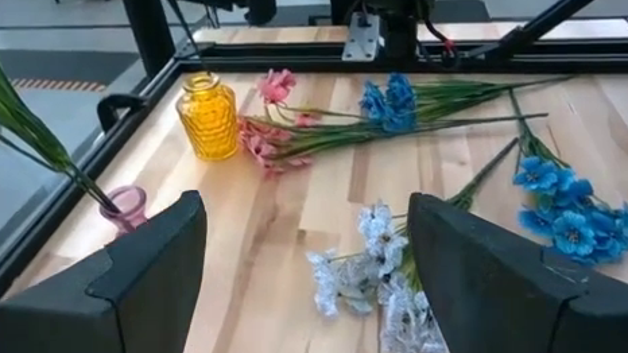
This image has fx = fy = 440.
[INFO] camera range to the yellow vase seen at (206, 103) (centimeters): 51.7
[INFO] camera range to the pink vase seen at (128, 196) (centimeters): 35.5
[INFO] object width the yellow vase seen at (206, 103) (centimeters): 6.5
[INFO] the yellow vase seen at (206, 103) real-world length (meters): 0.107
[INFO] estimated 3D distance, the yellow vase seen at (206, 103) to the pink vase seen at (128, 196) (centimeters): 18.8
